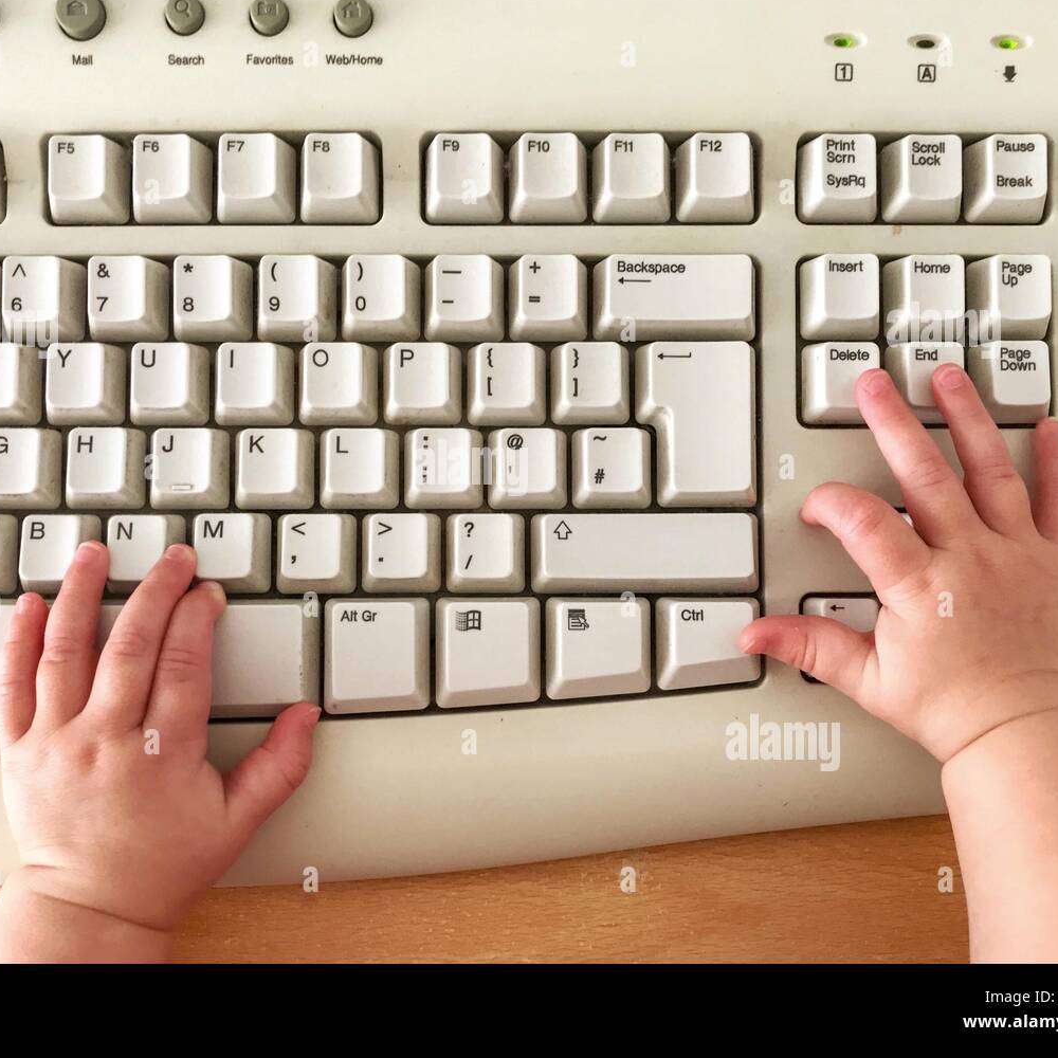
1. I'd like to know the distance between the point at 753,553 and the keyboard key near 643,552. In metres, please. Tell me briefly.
0.025 meters or so.
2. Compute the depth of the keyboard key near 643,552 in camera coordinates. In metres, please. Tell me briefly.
Approximately 0.314 meters.
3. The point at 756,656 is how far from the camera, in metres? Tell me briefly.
The point at 756,656 sits about 0.315 meters away.
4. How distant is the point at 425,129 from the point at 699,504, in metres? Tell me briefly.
Estimated: 0.106 meters.
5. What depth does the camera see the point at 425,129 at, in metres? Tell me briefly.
That's 0.321 meters.
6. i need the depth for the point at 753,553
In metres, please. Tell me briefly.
The depth is 0.314 meters.
